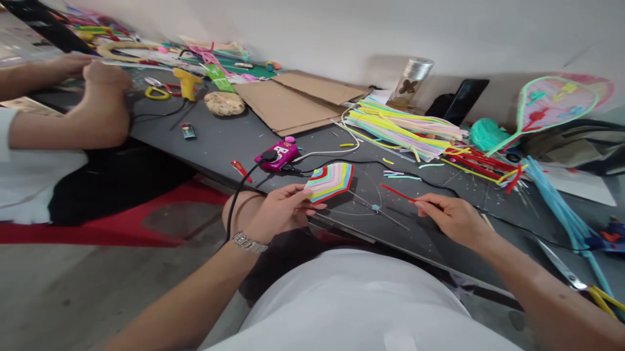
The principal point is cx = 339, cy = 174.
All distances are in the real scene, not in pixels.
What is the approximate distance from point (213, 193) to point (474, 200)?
96.4 cm

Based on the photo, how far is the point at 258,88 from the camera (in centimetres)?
54.3

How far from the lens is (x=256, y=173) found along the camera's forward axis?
37.4cm

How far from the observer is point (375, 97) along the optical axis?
554 mm

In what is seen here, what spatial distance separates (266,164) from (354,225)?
0.839 feet

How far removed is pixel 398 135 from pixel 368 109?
15.2 cm

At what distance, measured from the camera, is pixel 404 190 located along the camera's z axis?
0.377 m

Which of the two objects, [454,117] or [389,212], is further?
[454,117]

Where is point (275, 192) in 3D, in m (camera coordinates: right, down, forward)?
(-0.118, 0.043, 0.291)

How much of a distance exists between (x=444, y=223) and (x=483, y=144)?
1.384ft

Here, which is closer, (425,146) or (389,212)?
(389,212)

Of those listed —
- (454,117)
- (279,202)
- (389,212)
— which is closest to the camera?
(279,202)

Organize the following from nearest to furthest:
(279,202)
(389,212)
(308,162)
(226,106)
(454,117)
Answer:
(279,202) → (389,212) → (308,162) → (226,106) → (454,117)

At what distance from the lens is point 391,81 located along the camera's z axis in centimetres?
59.2

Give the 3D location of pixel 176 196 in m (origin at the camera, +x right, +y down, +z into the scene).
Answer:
(-0.635, 0.110, 0.617)

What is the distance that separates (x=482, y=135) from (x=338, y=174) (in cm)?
47.9

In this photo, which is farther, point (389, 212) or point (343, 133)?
point (343, 133)

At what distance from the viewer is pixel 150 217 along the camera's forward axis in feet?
2.806

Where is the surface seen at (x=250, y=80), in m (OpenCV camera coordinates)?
(-0.317, -0.443, 0.565)

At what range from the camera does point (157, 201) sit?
0.577 meters

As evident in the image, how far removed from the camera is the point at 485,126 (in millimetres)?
483

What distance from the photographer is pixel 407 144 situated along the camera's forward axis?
1.430 feet

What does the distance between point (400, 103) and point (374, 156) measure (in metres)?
0.307
